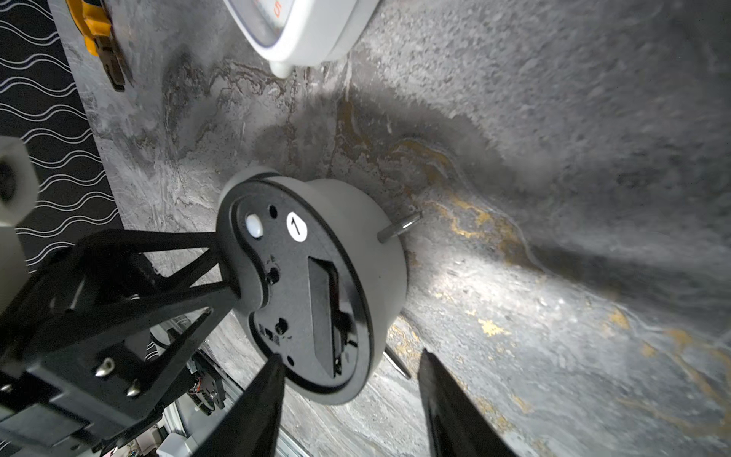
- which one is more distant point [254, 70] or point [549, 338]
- Point [254, 70].
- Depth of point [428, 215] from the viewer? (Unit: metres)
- About 0.130 m.
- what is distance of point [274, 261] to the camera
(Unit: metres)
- About 0.135 m.
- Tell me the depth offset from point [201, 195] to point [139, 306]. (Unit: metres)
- About -0.145 m.
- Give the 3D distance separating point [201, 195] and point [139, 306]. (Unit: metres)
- About 0.170 m.
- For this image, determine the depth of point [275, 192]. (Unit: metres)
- About 0.114 m.
